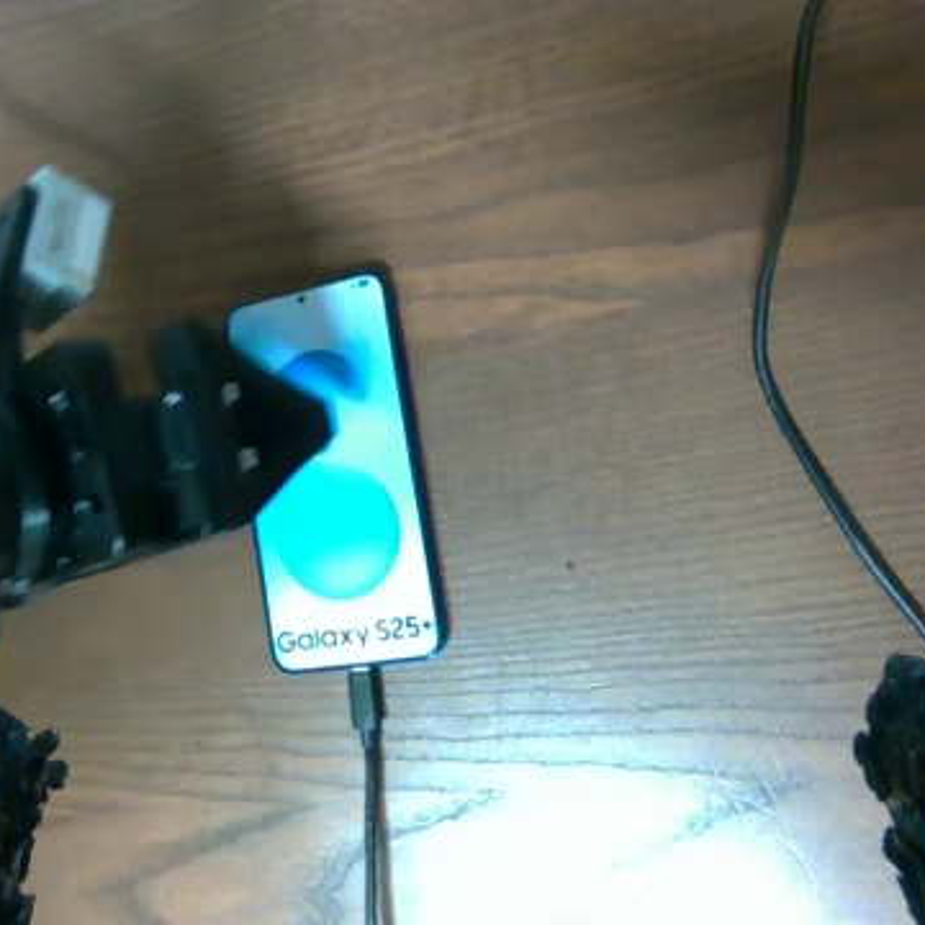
1. In this picture, the phone at (343, 525) is left of the gripper or right?
left
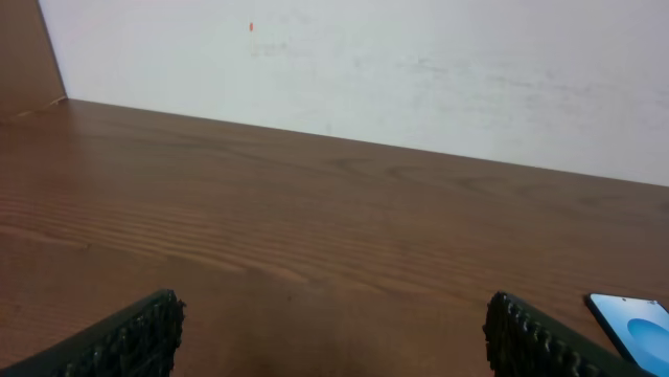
2. In this picture, the phone at (632, 318) is left of the gripper or right?
right
